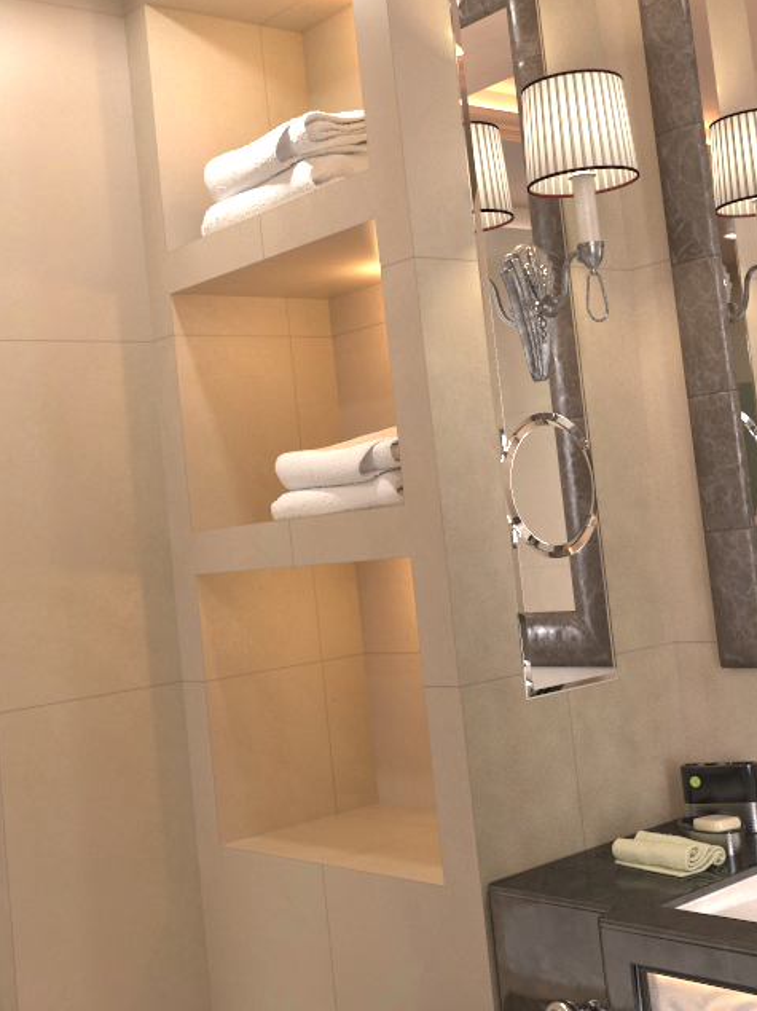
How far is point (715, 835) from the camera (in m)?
2.09
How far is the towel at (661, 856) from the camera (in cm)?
204.5
